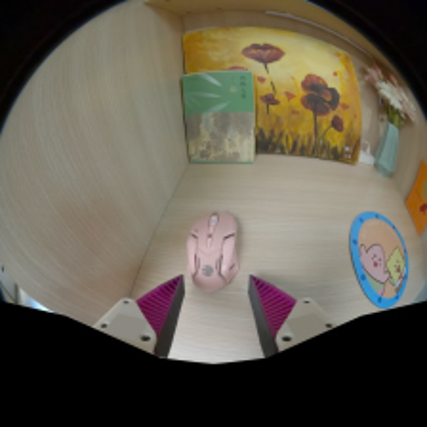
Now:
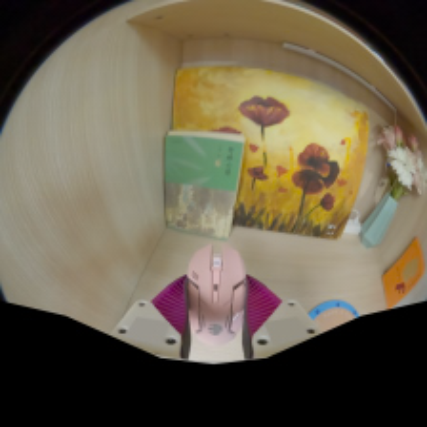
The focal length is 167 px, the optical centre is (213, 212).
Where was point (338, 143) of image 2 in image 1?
[331, 75]
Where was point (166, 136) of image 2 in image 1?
[182, 78]
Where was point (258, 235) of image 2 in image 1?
[281, 160]
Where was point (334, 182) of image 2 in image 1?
[338, 105]
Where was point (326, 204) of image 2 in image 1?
[337, 126]
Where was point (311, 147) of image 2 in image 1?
[310, 77]
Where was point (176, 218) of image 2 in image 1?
[199, 149]
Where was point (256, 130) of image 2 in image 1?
[260, 66]
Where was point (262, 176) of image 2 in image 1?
[274, 101]
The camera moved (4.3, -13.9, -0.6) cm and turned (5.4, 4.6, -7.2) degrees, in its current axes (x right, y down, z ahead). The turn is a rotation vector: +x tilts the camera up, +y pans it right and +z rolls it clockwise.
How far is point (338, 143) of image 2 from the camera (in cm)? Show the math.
Match in image 1: (331, 75)
Lens distortion: too large to triangulate
Estimated depth ~ 27.6 cm
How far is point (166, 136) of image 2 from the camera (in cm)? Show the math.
Match in image 1: (182, 78)
Lens distortion: too large to triangulate
Estimated depth ~ 32.6 cm
